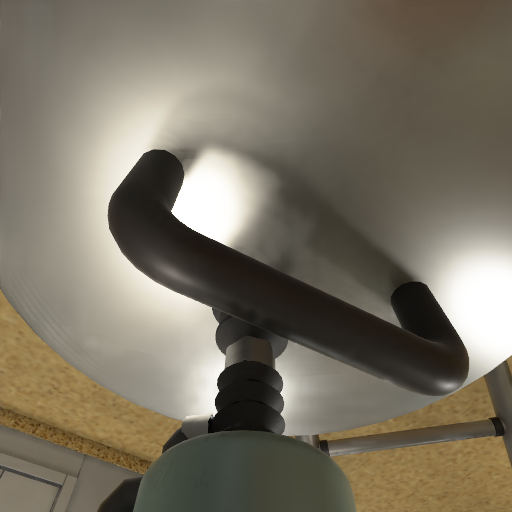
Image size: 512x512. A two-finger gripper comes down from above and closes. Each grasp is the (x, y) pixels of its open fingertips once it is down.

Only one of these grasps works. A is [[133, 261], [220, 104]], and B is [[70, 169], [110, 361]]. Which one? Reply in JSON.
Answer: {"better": "A", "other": "slips"}

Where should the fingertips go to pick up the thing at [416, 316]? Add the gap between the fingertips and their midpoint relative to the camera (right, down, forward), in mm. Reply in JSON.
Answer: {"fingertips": [[358, 371], [405, 187]], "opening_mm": 59, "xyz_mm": [33, 10, 109]}

